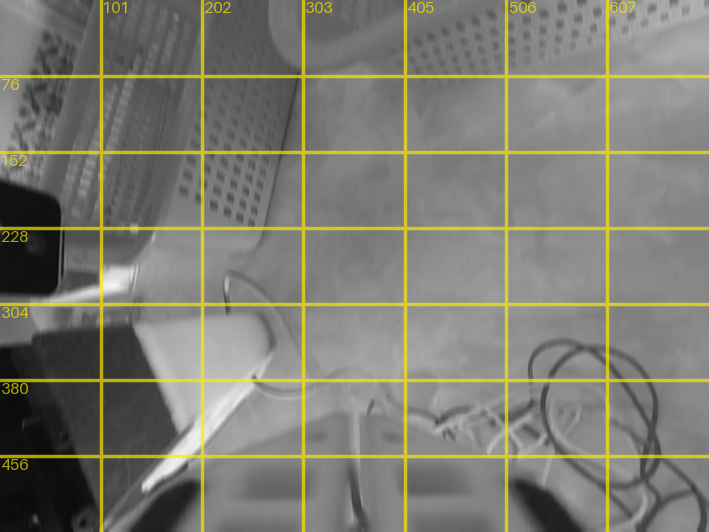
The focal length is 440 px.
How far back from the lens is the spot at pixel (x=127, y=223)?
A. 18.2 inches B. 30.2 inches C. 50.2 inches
A
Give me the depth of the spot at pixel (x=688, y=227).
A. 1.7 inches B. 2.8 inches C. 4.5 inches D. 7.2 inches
D
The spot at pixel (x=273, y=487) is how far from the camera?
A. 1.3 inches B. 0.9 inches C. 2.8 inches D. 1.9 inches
C
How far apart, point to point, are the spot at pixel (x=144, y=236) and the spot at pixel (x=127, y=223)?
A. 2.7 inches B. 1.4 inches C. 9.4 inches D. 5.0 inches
C
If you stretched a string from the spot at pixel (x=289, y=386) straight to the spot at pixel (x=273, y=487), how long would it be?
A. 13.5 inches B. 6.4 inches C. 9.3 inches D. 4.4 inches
C
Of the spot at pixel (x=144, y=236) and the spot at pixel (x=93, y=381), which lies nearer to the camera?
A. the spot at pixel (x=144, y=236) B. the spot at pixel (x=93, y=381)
B
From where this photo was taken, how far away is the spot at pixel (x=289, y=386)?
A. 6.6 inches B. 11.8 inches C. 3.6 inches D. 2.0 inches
B
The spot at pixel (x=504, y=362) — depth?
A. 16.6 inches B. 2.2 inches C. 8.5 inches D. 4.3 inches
C
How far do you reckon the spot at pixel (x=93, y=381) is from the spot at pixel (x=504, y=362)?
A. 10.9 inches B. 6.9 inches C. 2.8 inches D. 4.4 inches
B
